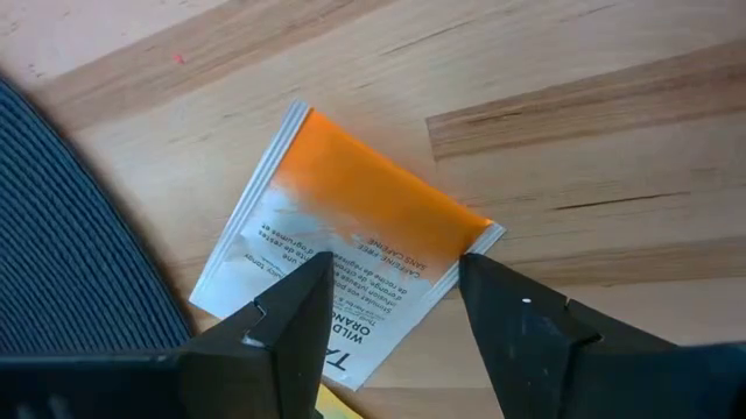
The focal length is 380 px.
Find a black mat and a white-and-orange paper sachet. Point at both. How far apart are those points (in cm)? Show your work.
Black mat: pixel (70, 221), depth ~ 14.3 cm
White-and-orange paper sachet: pixel (349, 251), depth ~ 11.3 cm
Offset across the image ~ 10.8 cm
Depth offset = 14.3 - 11.3 = 3.0 cm
Total distance = sqrt(offset across the image**2 + depth offset**2) = sqrt(10.8**2 + 3.0**2) = 11.2 cm
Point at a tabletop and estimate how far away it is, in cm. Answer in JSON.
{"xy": [560, 139], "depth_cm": 8.9}
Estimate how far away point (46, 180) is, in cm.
14.0
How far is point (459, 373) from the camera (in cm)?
11.6
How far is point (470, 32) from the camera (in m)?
0.087
